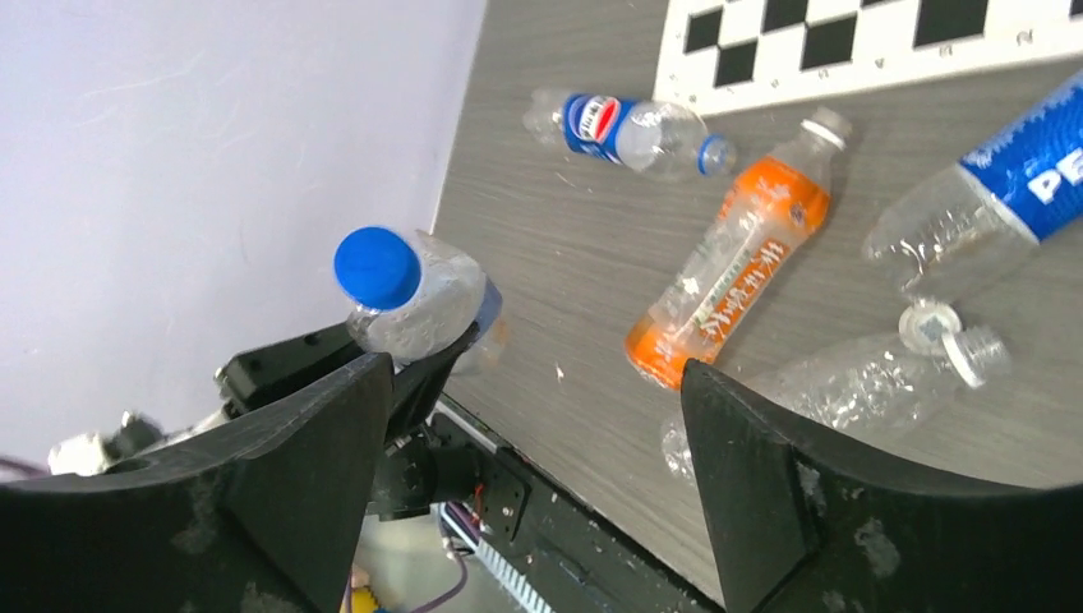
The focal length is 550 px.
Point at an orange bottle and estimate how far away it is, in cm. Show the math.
Pixel: (777, 203)
Opposite edges: (642, 373), (845, 118)
Apparent span = √((845 − 642)² + (373 − 118)²) = 326 px
True span ≈ 21.6 cm
Depth = focal length × true span / apparent span = 550 × 21.6 / 326 = 36.4 cm
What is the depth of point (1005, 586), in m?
0.049
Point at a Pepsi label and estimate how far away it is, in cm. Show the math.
Pixel: (595, 114)
Opposite edges: (587, 154), (603, 96)
Apparent span = √((603 − 587)² + (154 − 96)²) = 60 px
True span ≈ 5.3 cm
Depth = focal length × true span / apparent span = 550 × 5.3 / 60 = 48.6 cm
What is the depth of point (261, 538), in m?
0.084
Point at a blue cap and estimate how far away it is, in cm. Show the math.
Pixel: (377, 264)
Opposite edges: (346, 237), (408, 299)
Apparent span = √((408 − 346)² + (299 − 237)²) = 88 px
True span ≈ 3.3 cm
Depth = focal length × true span / apparent span = 550 × 3.3 / 88 = 20.6 cm
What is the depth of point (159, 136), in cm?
62.6
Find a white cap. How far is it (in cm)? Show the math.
Pixel: (980, 356)
Opposite edges: (966, 331), (989, 376)
Apparent span = √((989 − 966)² + (376 − 331)²) = 51 px
True span ≈ 2.4 cm
Depth = focal length × true span / apparent span = 550 × 2.4 / 51 = 25.9 cm
